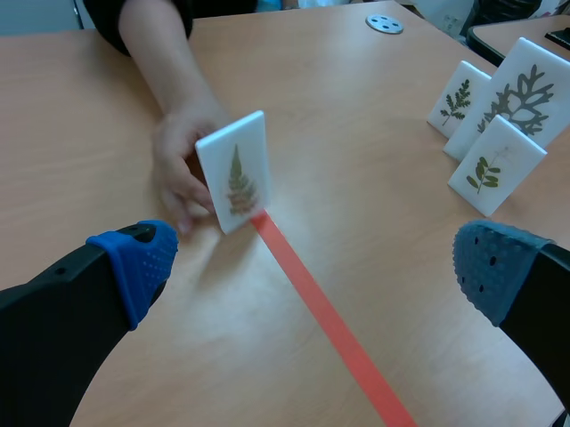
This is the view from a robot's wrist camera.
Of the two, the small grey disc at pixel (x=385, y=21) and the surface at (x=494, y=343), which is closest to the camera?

the surface at (x=494, y=343)

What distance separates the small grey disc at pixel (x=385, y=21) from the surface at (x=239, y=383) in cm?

around 70 centimetres

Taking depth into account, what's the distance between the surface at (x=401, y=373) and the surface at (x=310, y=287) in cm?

around 10 centimetres

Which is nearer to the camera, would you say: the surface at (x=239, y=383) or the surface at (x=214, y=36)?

the surface at (x=239, y=383)

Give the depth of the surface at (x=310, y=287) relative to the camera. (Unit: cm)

around 31 centimetres

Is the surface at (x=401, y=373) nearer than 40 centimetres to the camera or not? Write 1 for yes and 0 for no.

1

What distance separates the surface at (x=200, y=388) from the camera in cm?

around 25 centimetres

